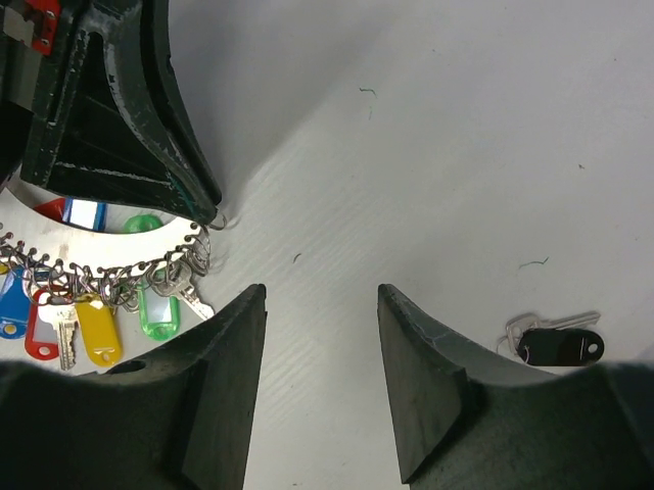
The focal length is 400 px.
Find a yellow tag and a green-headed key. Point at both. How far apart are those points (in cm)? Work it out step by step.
Yellow tag: pixel (98, 329), depth ≈ 24.1 cm
Green-headed key: pixel (157, 311), depth ≈ 24.2 cm
Offset in the image plane ≈ 3.8 cm
Depth offset = 24.2 - 24.1 = 0.1 cm
Straight-line distance = √(offset in the image plane² + depth offset²) = √(3.8² + 0.1²) = 3.8 cm
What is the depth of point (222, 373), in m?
0.084
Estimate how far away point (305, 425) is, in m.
0.245
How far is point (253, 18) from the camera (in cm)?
21.9
